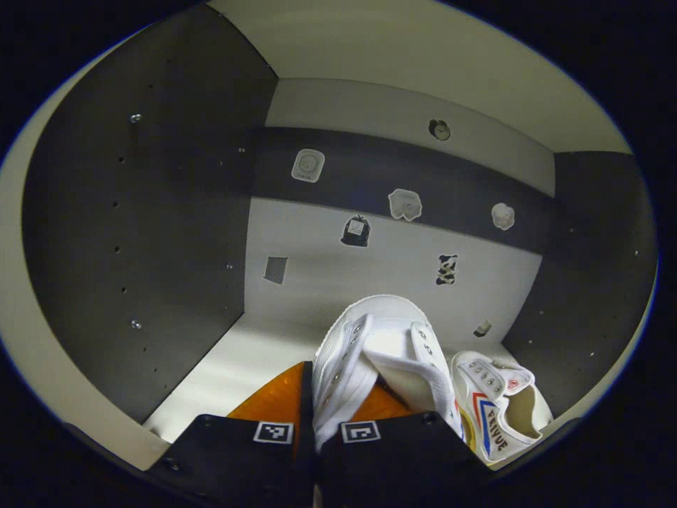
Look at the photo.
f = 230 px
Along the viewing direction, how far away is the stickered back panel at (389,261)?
Approximately 10.4in.

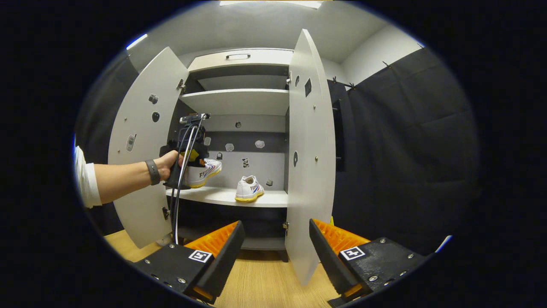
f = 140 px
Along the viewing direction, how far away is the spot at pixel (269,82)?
Approximately 24.4in.

